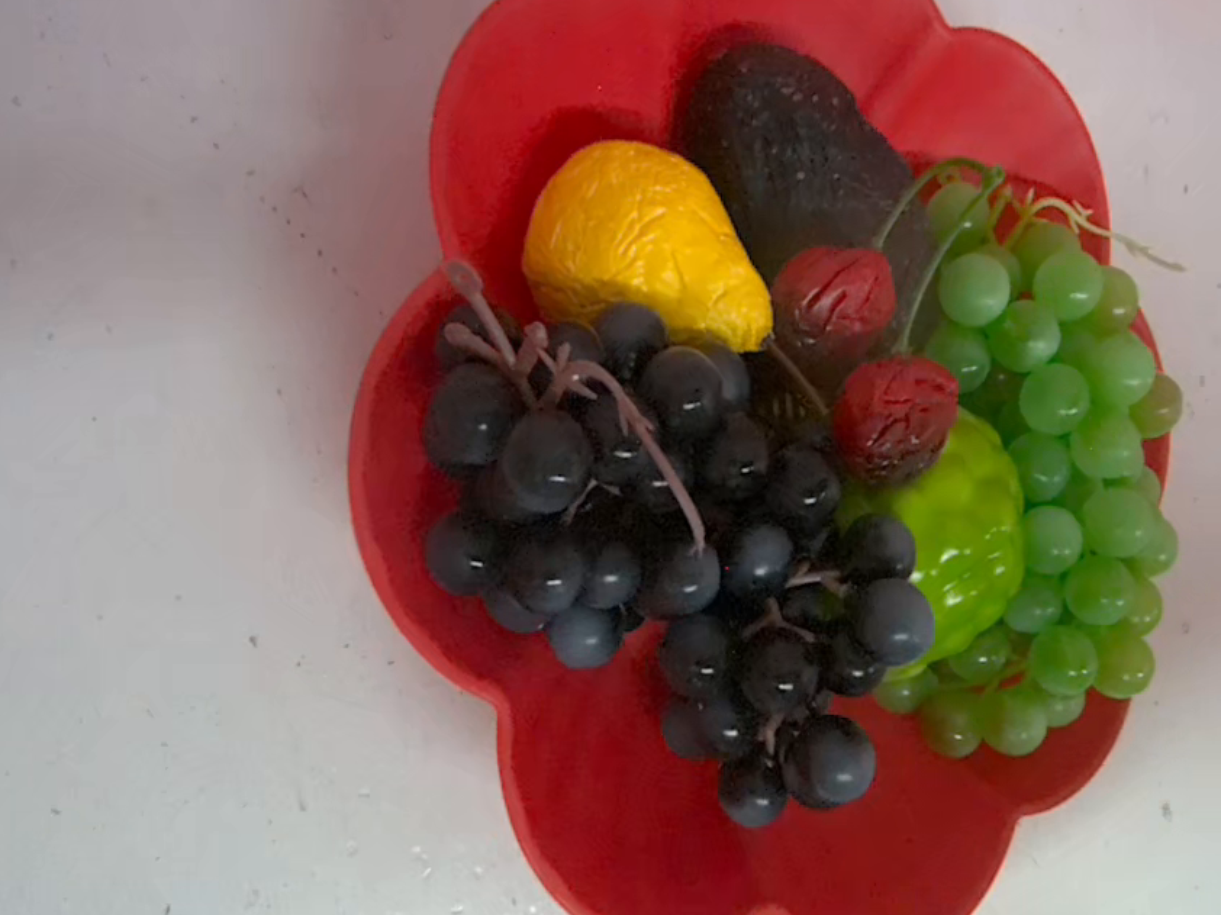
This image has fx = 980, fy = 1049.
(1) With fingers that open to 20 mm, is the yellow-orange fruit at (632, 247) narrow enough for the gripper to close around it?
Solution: Nope
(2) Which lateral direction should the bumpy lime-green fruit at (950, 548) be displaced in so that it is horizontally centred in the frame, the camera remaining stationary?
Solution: Left
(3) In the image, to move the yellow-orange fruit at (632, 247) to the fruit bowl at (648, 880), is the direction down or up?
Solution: Down
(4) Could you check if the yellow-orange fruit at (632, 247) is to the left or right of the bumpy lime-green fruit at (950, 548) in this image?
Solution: Left
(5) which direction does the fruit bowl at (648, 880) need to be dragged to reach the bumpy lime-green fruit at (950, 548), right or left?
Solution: Right
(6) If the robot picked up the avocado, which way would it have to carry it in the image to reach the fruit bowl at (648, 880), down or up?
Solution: Down
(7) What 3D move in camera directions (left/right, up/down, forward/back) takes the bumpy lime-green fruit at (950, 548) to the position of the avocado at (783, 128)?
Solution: Left 41 mm; up 97 mm; forward 1 mm
